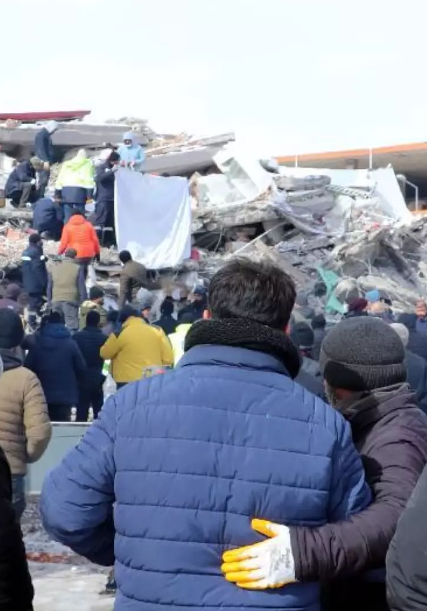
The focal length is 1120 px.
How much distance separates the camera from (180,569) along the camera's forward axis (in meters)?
2.58

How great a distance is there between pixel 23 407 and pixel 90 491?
11.6ft

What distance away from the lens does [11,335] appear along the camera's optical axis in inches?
248

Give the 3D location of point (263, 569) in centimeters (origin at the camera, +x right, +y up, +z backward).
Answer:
(11, -60, -254)

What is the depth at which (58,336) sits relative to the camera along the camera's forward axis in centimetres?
894

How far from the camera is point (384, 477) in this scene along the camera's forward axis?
2995mm

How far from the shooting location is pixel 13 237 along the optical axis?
20.1 m

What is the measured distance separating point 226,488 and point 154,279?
15424mm

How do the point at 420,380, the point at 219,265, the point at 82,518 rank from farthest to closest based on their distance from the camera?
the point at 219,265
the point at 420,380
the point at 82,518

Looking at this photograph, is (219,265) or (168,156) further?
(168,156)

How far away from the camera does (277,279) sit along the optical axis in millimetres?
2864

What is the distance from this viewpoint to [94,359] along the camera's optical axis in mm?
10685

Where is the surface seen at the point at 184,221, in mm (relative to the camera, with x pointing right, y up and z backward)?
(-473, 1348, -17863)

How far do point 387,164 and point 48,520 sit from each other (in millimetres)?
30572

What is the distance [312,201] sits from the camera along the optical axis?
2257cm

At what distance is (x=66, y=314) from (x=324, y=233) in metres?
8.74

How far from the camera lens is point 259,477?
2590 millimetres

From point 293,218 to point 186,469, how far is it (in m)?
19.1

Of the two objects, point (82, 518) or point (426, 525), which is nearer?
point (426, 525)

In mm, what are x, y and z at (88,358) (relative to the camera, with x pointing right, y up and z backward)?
(-1197, -508, -10643)

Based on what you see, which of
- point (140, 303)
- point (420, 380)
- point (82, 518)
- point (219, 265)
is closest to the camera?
point (82, 518)

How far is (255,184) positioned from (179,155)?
2431 mm
